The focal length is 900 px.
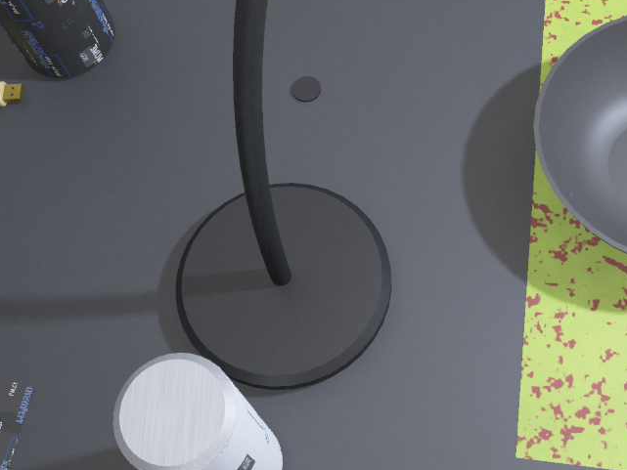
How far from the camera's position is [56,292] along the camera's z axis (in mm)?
553

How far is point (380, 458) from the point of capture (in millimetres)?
489

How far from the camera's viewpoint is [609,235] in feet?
1.632

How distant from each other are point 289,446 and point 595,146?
0.257m

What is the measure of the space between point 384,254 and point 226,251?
9.4 centimetres

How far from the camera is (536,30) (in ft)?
1.931

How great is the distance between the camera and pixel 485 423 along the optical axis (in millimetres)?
489

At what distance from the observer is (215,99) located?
597 mm

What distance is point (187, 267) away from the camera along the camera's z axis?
0.530m

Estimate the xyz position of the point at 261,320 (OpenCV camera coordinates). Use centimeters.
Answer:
(-2.9, 4.9, 51.0)

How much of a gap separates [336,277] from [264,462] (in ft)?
0.394

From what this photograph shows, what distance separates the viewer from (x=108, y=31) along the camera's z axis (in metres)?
0.610

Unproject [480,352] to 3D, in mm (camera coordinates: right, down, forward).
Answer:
(95, 67, 506)

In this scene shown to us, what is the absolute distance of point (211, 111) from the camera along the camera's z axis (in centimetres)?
59.3

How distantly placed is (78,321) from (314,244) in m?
0.150

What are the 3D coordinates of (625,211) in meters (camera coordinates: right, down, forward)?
(0.185, -0.014, 0.524)
